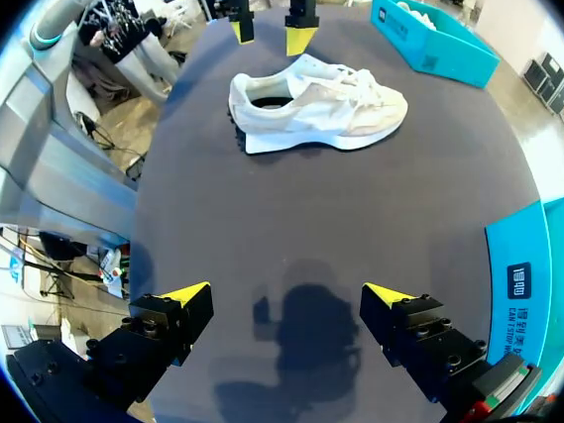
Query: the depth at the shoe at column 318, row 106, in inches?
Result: About 9.5 inches
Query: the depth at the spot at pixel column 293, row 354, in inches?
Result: About 9.1 inches
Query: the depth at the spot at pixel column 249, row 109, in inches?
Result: About 9.7 inches
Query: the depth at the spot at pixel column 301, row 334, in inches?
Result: About 9.4 inches
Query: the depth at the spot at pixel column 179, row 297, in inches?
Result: About 3.4 inches
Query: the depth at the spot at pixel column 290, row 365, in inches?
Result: About 8.9 inches
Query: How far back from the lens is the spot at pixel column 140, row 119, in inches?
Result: About 63.5 inches
